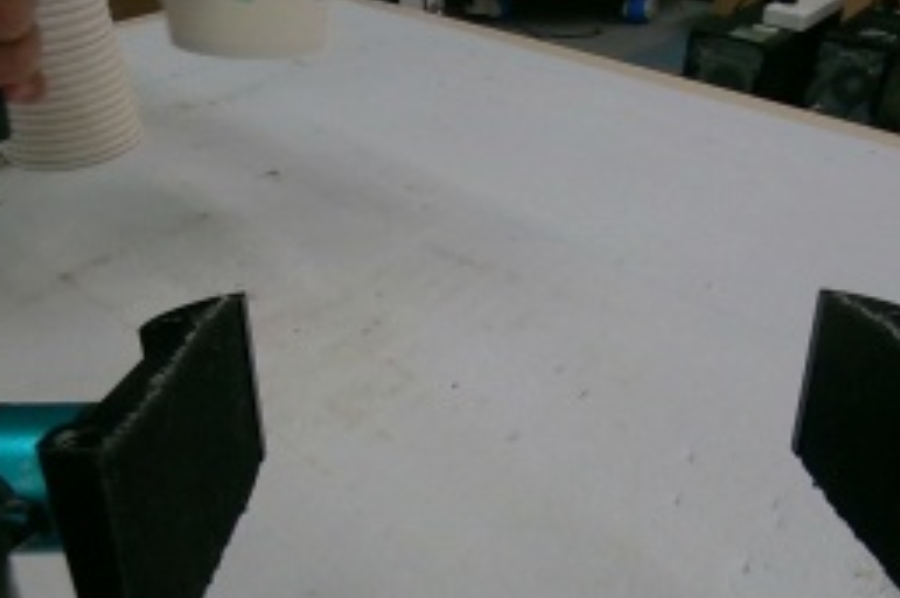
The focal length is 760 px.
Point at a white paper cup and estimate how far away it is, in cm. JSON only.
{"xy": [243, 8], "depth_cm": 24.3}
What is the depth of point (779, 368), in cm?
27.1
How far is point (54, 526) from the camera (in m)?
0.079
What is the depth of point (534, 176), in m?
0.387
